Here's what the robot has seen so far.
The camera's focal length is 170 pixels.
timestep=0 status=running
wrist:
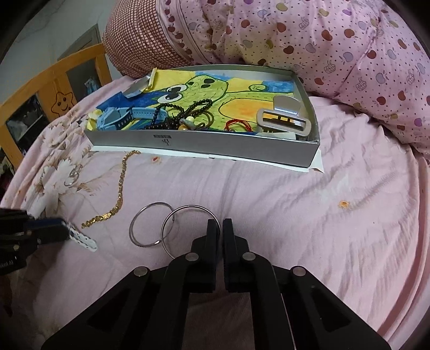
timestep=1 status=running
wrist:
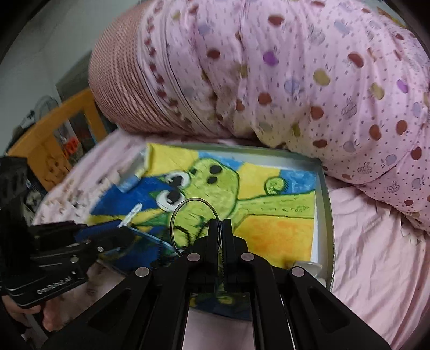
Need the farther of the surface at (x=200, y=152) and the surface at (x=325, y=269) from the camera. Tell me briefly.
The surface at (x=200, y=152) lies farther out.
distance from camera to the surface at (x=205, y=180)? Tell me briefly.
Depth: 11.3 inches.
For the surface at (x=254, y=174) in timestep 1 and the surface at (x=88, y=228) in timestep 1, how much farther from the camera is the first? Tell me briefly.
Around 5.9 inches, I think.
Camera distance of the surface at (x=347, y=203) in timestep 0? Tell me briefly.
Depth: 4.7 inches.
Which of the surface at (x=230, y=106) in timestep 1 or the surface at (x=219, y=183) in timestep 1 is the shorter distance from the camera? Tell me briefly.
That would be the surface at (x=230, y=106) in timestep 1.
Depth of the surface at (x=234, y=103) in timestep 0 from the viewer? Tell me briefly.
Looks like 9.6 inches.
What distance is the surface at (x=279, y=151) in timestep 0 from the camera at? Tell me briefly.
Maybe 5.9 inches.
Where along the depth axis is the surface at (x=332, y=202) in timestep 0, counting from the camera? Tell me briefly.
It's roughly 4.9 inches from the lens.
